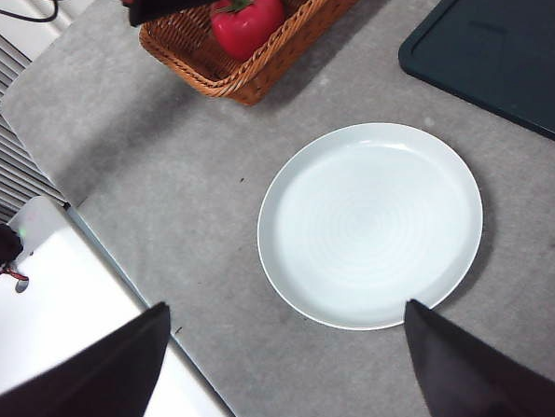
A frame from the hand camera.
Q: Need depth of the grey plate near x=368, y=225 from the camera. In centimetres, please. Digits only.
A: 35.6
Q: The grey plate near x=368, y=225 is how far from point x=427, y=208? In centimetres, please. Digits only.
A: 4.9
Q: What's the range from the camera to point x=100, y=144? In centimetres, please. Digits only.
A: 54.6
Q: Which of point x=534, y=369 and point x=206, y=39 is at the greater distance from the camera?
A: point x=206, y=39
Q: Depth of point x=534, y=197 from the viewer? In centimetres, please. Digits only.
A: 31.8
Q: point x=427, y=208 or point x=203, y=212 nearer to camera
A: point x=427, y=208
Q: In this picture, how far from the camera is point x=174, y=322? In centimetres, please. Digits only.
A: 39.2
